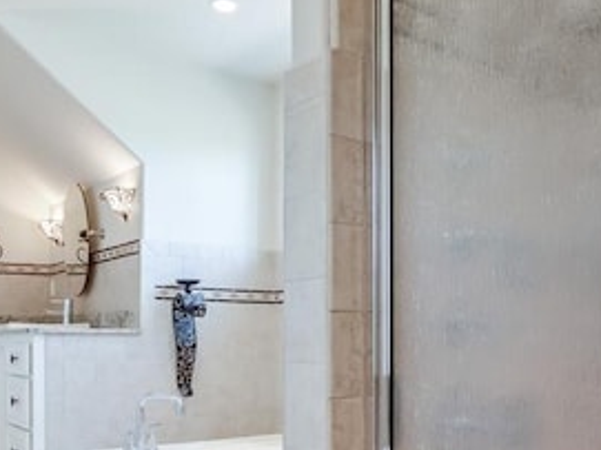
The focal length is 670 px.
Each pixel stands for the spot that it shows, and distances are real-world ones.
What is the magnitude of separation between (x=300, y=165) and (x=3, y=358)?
10.4ft

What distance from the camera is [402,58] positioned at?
4.12 feet

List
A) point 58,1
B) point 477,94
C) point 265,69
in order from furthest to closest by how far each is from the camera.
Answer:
point 265,69
point 58,1
point 477,94

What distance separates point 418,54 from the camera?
1.22 m

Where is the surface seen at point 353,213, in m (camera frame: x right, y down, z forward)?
(0.11, -0.02, 1.28)

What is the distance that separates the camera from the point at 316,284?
127 cm

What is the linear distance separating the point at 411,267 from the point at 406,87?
1.06 feet

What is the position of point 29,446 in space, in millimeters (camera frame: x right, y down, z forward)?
(-1364, 1144, 3464)

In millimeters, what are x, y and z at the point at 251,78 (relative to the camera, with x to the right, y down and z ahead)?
(-279, -896, 4462)

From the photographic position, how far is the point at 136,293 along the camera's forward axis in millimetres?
4023

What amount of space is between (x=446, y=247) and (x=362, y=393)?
0.33m

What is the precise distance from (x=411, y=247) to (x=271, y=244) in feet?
10.6

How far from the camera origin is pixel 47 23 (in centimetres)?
388

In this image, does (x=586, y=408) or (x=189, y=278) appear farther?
(x=189, y=278)

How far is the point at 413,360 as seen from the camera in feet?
3.79

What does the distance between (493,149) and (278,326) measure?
339 cm

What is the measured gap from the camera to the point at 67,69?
12.9ft

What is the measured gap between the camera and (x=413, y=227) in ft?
3.90

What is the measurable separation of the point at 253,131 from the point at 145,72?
28.3 inches

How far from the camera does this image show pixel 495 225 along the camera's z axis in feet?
3.31

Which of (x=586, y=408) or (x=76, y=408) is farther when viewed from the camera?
(x=76, y=408)

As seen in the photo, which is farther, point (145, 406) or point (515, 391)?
point (145, 406)

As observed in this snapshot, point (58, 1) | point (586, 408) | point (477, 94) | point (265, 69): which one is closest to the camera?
point (586, 408)
